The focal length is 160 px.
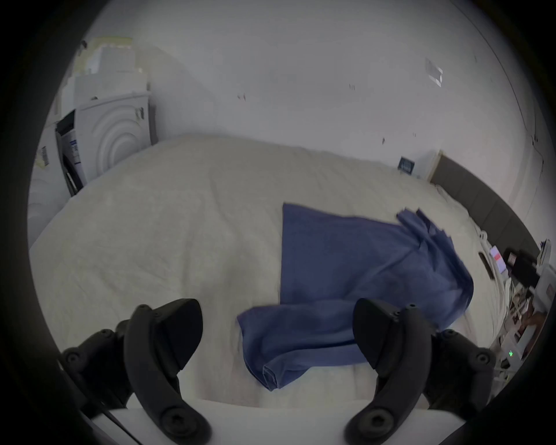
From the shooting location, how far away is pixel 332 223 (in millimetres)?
325

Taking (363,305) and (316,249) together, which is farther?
(316,249)

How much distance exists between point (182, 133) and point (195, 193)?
882 mm

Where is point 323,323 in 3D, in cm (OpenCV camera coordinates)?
(5.5, 12.1, 17.1)

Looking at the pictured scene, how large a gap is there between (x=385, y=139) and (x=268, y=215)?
1.13 metres

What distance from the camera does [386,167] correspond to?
36.89 inches

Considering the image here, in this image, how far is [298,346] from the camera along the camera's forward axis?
0.14 meters

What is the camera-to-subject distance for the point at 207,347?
0.437 ft

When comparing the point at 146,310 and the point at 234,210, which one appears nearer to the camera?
the point at 146,310

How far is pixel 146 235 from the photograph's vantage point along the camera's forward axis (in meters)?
0.23

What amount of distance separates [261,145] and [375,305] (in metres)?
0.84

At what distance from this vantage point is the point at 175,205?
0.30 metres

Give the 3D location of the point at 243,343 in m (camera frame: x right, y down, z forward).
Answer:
(-0.037, 0.130, 0.144)

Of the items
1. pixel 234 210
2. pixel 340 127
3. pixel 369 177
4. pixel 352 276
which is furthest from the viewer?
pixel 340 127

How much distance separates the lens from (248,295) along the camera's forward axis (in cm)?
19.2

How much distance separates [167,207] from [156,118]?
3.414ft

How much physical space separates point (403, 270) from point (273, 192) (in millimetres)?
330

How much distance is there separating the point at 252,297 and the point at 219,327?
55 mm

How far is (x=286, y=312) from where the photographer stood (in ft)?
0.59

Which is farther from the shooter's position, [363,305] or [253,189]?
[253,189]

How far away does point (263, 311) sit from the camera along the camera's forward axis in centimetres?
17.7

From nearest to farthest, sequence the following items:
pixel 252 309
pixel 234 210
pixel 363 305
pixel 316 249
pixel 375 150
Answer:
pixel 363 305 < pixel 252 309 < pixel 316 249 < pixel 234 210 < pixel 375 150

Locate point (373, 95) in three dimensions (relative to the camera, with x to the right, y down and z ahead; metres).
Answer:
(0.610, -0.816, 0.721)
